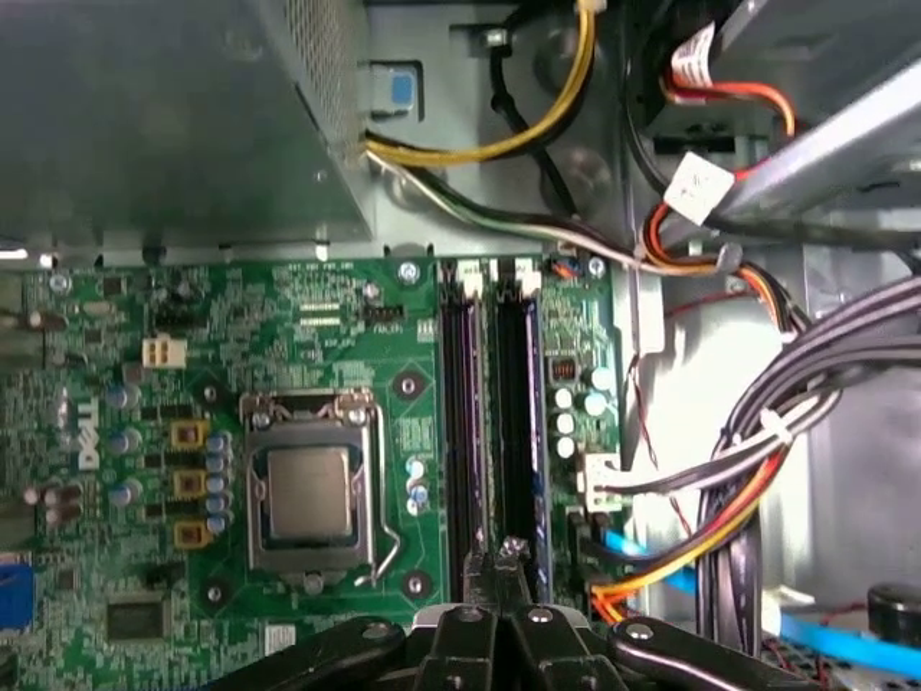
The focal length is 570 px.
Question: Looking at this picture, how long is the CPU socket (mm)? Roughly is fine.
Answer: 66

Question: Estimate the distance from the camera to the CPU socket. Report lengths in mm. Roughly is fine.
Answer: 209

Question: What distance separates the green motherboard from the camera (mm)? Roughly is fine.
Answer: 218

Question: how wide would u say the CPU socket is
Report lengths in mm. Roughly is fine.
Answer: 46

